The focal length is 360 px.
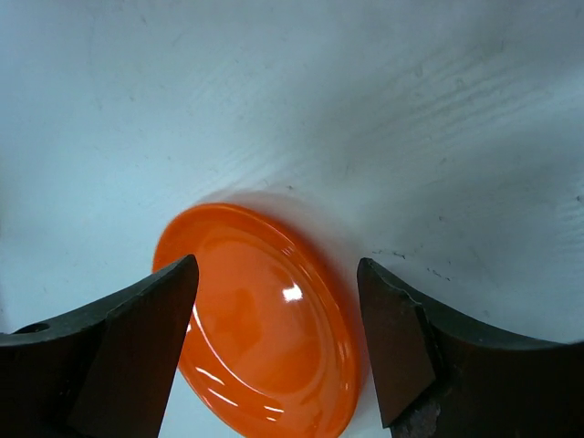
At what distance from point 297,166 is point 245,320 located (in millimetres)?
97

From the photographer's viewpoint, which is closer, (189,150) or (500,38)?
(500,38)

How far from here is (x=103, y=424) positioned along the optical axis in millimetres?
79

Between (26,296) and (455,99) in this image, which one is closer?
(455,99)

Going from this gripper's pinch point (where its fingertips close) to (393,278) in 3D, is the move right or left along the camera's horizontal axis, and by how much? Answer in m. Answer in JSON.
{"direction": "right", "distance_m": 0.039}

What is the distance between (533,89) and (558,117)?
0.037 ft

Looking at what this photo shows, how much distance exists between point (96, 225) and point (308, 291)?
20.8 centimetres

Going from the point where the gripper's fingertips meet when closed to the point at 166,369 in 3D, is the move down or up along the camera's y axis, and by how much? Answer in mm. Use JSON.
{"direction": "down", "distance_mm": 29}

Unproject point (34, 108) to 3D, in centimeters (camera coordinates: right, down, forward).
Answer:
(-21.3, -9.6, 29.2)

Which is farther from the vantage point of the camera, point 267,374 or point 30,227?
point 30,227

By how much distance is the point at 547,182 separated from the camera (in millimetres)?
112

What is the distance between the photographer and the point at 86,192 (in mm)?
282

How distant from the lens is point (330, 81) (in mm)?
143

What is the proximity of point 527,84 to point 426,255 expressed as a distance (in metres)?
0.067

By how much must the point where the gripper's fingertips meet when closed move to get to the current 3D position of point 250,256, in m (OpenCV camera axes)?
(-0.016, 0.000, 0.039)

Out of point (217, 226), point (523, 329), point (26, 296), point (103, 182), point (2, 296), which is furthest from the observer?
point (2, 296)

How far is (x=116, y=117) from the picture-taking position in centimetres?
23.1

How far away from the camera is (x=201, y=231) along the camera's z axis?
20.1 centimetres

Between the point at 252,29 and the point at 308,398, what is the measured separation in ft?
0.595

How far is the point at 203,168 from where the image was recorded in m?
0.198

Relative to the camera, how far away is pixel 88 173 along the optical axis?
0.272 meters

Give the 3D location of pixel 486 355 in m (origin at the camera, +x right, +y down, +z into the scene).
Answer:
(0.028, 0.019, 0.051)

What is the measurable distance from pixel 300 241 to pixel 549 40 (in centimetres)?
11.8

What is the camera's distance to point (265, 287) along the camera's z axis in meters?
0.189

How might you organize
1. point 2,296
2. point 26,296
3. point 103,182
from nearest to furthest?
1. point 103,182
2. point 26,296
3. point 2,296

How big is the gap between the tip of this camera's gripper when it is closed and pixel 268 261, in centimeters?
3.3

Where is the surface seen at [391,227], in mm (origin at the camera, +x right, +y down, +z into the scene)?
(40, 1, 146)
